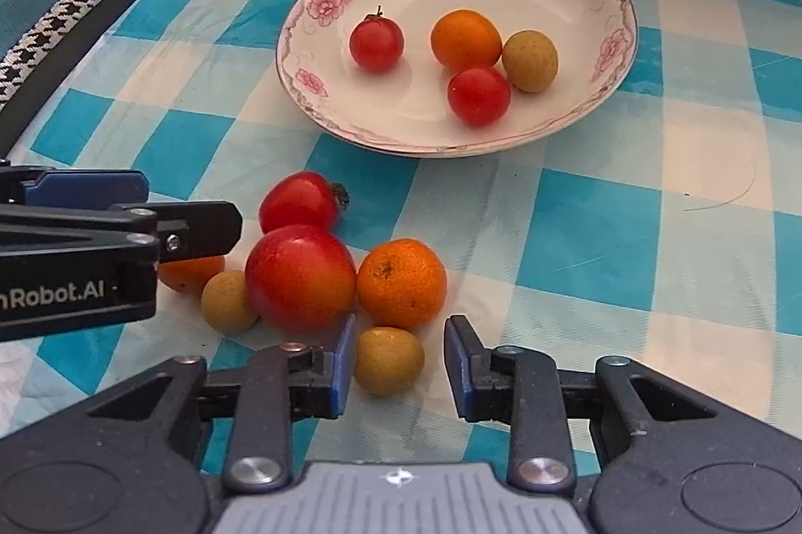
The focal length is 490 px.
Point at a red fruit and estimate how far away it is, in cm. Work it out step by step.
Pixel: (300, 276)
Opposite edges: (246, 284), (355, 272)
Size in pixels = √((355 - 246)² + (284 - 272)²) = 110 px
Real size ≈ 4.1 cm
Distance from the camera = focal length × real size / size in pixels = 490 × 4.1 / 110 = 18.3 cm
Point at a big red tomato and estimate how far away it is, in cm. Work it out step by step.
Pixel: (304, 199)
Opposite edges: (262, 202), (348, 200)
Size in pixels = √((348 - 262)² + (202 - 200)²) = 86 px
Real size ≈ 3.7 cm
Distance from the camera = focal length × real size / size in pixels = 490 × 3.7 / 86 = 21.1 cm
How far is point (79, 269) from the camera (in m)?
0.089
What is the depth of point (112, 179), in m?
0.164
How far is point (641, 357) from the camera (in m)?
0.158
